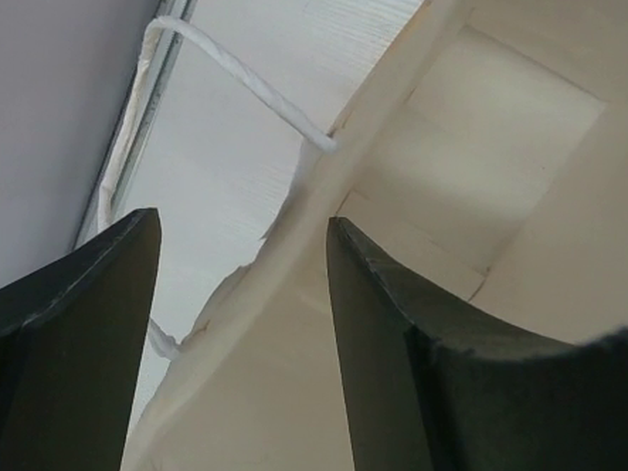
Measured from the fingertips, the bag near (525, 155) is twenty-eight centimetres away.
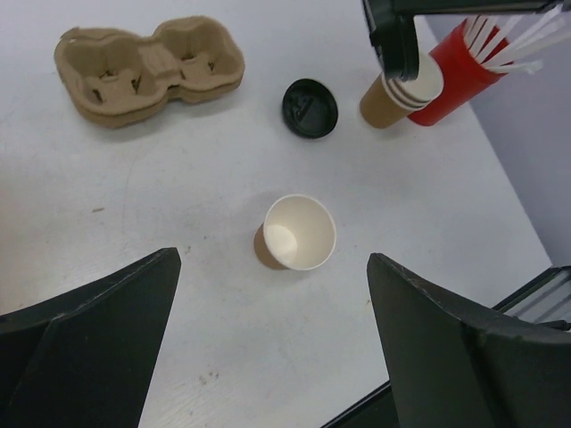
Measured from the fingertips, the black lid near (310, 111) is forty-three centimetres away.
